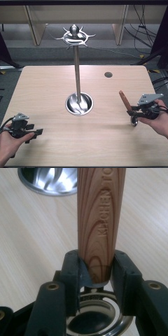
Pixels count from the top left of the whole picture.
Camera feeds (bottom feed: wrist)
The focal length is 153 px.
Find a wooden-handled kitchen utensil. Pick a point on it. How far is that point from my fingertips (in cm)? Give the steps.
Where the fingertips would meet: at (92, 260), depth ≈ 11.2 cm
Wooden-handled kitchen utensil: at (100, 213), depth ≈ 8.0 cm
Ahead = object depth - fingertip depth = 8.0 - 11.2 = -3.2 cm
Right of the fingertips ≈ 0.1 cm
Down from the fingertips ≈ -2.7 cm
Total distance = √(ahead² + right² + down²) = √((-3.2)² + 0.1² + (-2.7)²) = 4.2 cm
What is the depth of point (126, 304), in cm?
7.8
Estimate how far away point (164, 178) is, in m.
0.314
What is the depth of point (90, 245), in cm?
8.8
